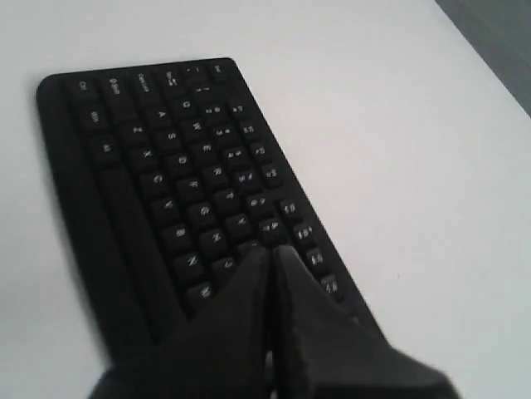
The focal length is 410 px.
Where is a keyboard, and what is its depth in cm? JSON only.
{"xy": [174, 178], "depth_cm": 25.1}
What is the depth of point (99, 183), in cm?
23.6
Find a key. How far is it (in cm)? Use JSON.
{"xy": [104, 151], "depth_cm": 24.4}
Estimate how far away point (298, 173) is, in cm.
31.6
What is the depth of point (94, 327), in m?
0.216
